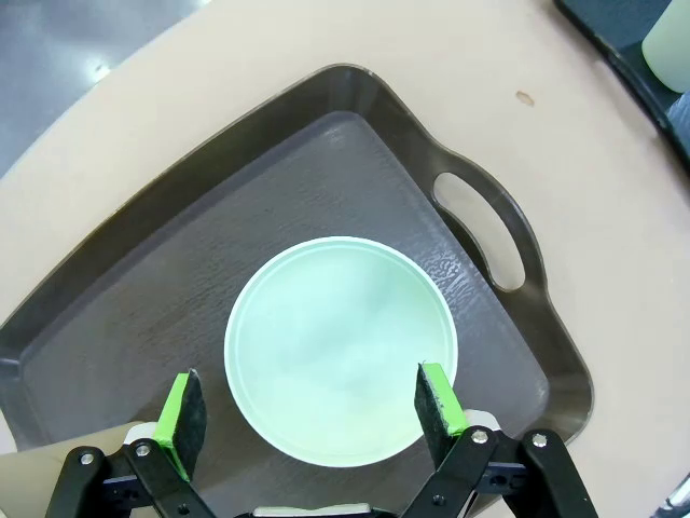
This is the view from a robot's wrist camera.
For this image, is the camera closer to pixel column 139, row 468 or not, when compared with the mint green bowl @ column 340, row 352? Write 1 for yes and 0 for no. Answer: 1
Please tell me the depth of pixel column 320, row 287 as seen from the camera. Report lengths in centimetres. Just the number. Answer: 21.8
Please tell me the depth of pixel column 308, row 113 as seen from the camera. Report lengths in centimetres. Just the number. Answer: 25.0
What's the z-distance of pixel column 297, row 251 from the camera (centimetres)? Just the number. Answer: 19.0
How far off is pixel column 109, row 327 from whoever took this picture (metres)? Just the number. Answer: 0.246
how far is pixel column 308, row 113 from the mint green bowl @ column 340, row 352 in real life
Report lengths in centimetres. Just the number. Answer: 15.7
